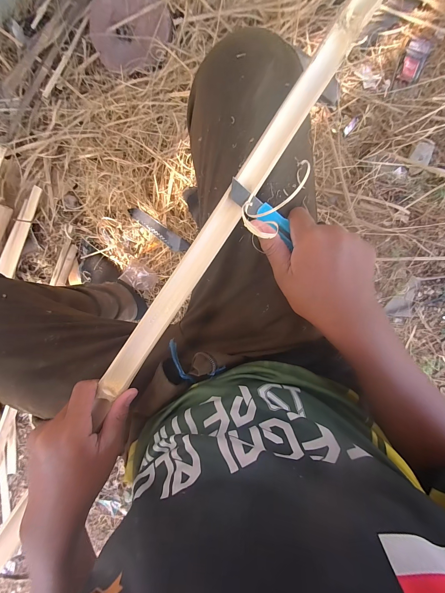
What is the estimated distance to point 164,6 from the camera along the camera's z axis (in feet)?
2.128

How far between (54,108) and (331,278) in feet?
2.998

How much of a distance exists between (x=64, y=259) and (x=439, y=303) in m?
1.009

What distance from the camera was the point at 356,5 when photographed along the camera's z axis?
0.792 feet

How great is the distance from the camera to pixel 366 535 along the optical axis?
135mm

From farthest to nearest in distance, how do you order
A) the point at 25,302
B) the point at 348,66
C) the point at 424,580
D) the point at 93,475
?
the point at 348,66, the point at 25,302, the point at 93,475, the point at 424,580

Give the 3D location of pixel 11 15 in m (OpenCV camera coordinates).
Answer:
(-0.596, -0.783, 0.720)

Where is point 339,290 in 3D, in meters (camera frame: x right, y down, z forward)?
(0.110, -0.004, 0.244)

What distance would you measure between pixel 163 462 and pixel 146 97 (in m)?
0.814

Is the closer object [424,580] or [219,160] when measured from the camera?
[424,580]

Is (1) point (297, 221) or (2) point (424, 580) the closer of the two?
(2) point (424, 580)

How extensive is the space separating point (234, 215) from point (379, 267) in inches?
21.59

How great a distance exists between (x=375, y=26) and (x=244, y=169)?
785 millimetres

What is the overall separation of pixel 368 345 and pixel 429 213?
596 millimetres

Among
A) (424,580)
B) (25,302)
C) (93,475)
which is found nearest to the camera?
(424,580)

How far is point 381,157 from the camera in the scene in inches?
26.05

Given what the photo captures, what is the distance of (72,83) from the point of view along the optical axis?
718 millimetres

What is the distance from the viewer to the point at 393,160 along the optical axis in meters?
0.656

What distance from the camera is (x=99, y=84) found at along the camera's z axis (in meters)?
0.707

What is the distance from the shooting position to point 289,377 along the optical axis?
26.8 cm

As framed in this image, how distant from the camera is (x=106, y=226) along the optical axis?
67.7 cm

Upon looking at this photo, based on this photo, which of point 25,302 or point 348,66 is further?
point 348,66

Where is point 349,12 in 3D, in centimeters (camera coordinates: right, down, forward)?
(11.0, -24.8, 24.1)
